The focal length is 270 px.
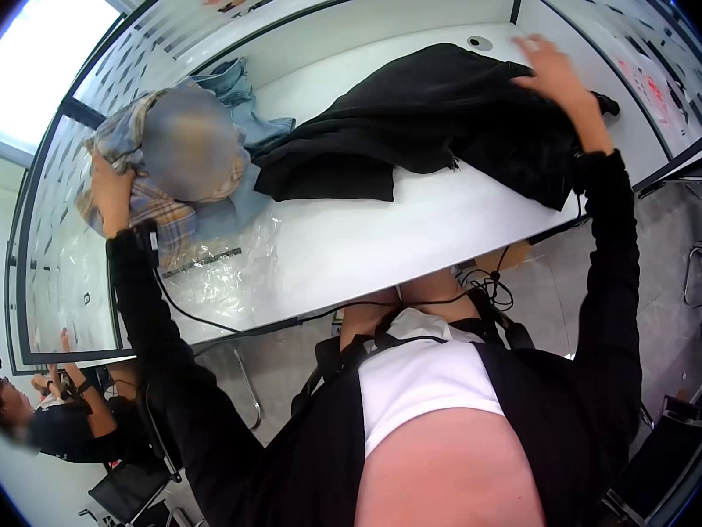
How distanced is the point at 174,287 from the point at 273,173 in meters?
0.305

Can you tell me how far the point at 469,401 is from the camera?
182mm

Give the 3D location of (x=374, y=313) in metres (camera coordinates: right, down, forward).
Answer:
(0.052, 0.109, 0.583)

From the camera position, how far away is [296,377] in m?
1.058

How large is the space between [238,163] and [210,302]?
0.251 metres

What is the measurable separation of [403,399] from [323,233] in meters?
0.270

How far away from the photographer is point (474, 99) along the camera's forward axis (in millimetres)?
310

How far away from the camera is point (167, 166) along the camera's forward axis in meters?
0.314

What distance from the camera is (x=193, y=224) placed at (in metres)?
0.389

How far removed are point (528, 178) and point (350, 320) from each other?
1.505ft

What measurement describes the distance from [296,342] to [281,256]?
0.951 m

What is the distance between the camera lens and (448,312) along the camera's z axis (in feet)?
1.739

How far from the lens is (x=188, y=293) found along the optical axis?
1.465 feet

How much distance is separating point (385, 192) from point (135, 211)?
38.0 cm

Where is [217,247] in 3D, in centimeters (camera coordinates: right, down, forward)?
(-23.9, -2.8, 44.0)

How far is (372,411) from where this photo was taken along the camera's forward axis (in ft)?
0.683

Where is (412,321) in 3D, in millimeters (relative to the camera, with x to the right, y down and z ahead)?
(113, 107, 482)

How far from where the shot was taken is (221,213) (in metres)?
0.407
